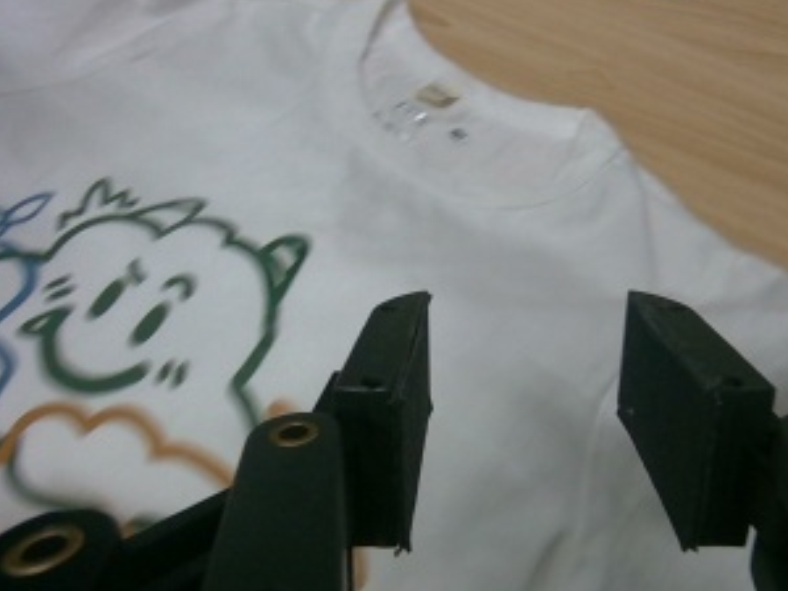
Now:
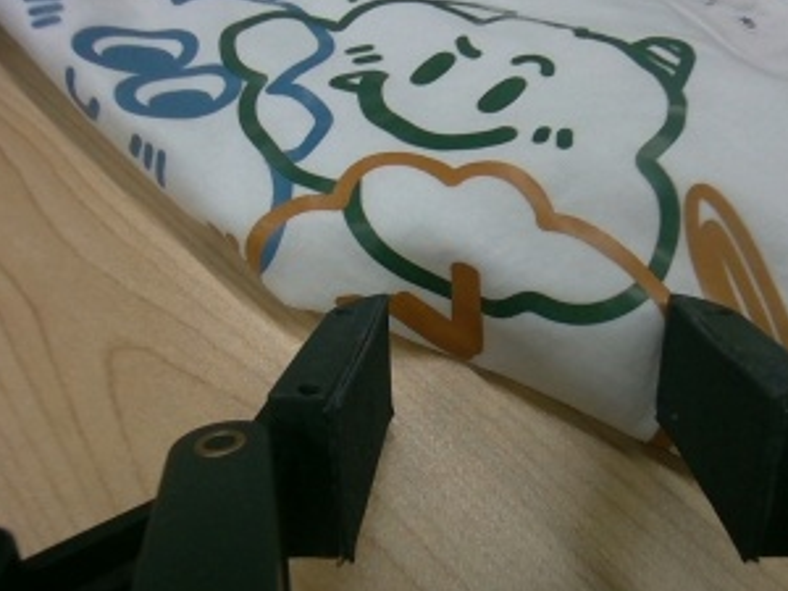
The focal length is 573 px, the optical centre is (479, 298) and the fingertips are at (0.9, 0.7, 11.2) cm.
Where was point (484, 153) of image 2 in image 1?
[120, 395]
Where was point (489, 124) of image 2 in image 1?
[131, 361]
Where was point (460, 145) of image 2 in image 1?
[105, 387]
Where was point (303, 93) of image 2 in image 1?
out of view
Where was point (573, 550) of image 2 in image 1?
out of view
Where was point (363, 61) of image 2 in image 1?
[55, 298]
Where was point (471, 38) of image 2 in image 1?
[142, 259]
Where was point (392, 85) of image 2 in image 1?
[70, 323]
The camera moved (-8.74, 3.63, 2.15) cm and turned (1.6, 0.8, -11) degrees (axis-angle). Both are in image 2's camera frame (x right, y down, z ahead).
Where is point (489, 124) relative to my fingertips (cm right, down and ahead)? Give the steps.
Match in image 1: (131, 361)
Lens distortion: small
Without the rotation = (131, 361) rotated by (-1.6, -0.8, 11) degrees = (112, 309)
Parallax in x = 112 - 489 = -377 px
Pixels from centre = 112 - 479 = -367 px
Depth = (focal length · move right - pixels from centre · move ahead) / parallax = (573 · (-8.74) - (-367) · 2.15) / (-377) = (-5008.02 - (-789.05)) / (-377) = -4218.97 / (-377) = 11.2 cm
Right of the camera = (x - centre x) · depth / focal length = (489 - 479) · 11.2 / 573 = 0.2 cm
Down from the camera = (y - centre y) · depth / focal length = (124 - 298) · 11.2 / 573 = -3.4 cm
From the fingertips = (right, down, depth) - fingertips = (0.2, -3.4, 11.2) - (0.9, 0.7, 11.2) = (-0.7, -4.1, 0.0) cm
Between the fingers? no
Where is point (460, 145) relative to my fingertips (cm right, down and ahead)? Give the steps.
Match in image 1: (105, 387)
Lens distortion: small
Without the rotation = (105, 387) rotated by (-1.6, -0.8, 11) degrees = (81, 329)
Parallax in x = 81 - 460 = -379 px
Pixels from centre = 81 - 479 = -398 px
Depth = (focal length · move right - pixels from centre · move ahead) / parallax = (573 · (-8.74) - (-398) · 2.15) / (-379) = (-5008.02 - (-855.7)) / (-379) = -4152.32 / (-379) = 11.0 cm
Right of the camera = (x - centre x) · depth / focal length = (460 - 479) · 11.0 / 573 = -0.4 cm
Down from the camera = (y - centre y) · depth / focal length = (145 - 298) · 11.0 / 573 = -2.9 cm
From the fingertips = (right, down, depth) - fingertips = (-0.4, -2.9, 11.0) - (0.9, 0.7, 11.2) = (-1.3, -3.6, -0.2) cm
Between the fingers? no
